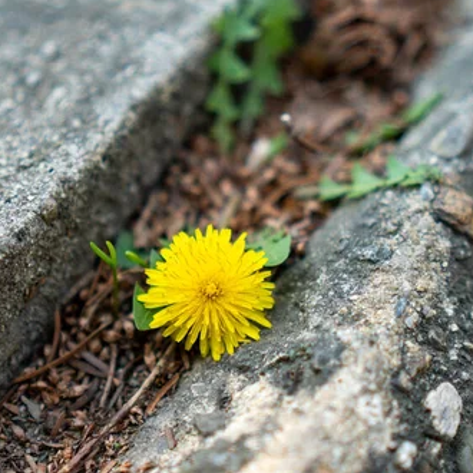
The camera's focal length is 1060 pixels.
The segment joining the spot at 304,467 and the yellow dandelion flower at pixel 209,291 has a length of 0.061 metres.
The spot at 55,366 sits 0.309 metres from the camera.
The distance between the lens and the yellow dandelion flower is 0.290 metres.
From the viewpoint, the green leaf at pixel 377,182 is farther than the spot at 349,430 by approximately 0.062 metres.
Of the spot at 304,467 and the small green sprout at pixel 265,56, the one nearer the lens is the spot at 304,467.
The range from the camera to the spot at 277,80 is 0.374 metres.
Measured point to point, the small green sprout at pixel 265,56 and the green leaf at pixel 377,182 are 0.080 metres apart.
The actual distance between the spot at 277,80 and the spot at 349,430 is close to 0.160 metres.
